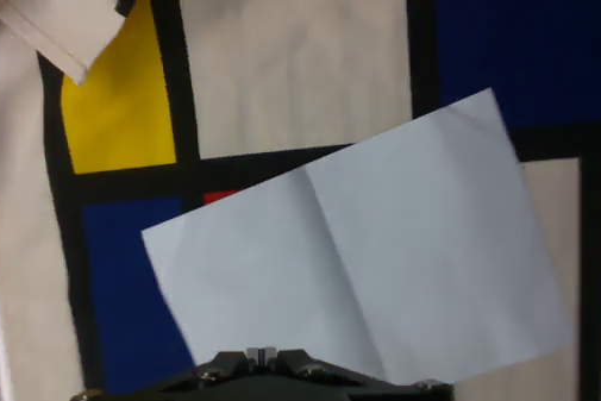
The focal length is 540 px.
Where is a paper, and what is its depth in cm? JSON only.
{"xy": [369, 262], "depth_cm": 37.7}
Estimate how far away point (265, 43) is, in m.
0.375
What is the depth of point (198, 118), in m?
0.392
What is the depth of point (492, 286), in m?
0.371
